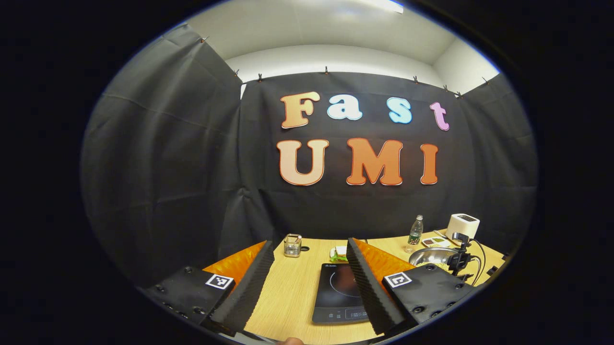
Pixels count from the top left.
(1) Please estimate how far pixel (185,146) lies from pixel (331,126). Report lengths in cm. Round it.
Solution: About 81 cm.
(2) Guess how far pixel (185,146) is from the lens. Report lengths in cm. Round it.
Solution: About 51 cm.
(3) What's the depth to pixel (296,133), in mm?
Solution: About 931 mm.
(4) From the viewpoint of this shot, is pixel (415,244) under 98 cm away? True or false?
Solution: True.
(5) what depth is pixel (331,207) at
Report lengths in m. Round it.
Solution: About 0.88 m.
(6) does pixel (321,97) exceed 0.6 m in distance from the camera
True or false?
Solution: True.
